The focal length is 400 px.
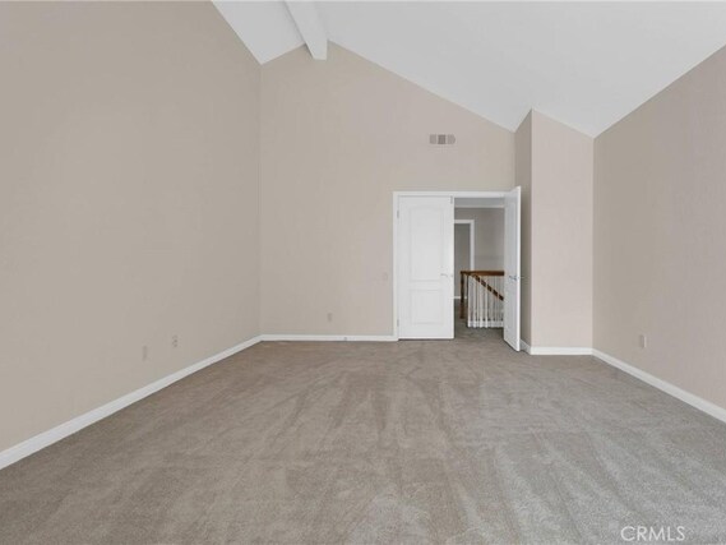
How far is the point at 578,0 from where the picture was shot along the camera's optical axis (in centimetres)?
299

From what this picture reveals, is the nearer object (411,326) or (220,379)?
(220,379)

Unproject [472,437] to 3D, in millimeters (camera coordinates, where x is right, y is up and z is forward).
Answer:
(698, -1044, 2495)

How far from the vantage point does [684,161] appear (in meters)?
3.14

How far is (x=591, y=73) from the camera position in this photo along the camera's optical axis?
3.65 metres

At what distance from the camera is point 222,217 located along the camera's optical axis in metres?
4.76

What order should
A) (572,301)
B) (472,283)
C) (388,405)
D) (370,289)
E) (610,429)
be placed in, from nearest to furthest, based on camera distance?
(610,429), (388,405), (572,301), (370,289), (472,283)

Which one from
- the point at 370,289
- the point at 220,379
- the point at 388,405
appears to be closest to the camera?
the point at 388,405

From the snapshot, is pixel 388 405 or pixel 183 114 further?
pixel 183 114

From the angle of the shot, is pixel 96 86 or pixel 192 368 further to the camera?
pixel 192 368

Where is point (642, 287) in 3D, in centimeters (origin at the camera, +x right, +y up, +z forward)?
(268, -15, 371)

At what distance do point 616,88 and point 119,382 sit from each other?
198 inches

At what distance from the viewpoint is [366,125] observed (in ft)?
18.9

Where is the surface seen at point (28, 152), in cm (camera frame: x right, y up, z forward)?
(-195, 70, 239)

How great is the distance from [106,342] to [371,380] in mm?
2194

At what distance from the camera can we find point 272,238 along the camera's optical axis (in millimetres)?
5842

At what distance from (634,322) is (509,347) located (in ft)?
5.35

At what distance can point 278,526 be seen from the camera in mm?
1672

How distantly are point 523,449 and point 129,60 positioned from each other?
13.1 feet

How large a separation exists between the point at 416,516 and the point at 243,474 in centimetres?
94

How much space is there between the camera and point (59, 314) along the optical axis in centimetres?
261

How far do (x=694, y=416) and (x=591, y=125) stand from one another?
3218 millimetres

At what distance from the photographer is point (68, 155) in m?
2.66
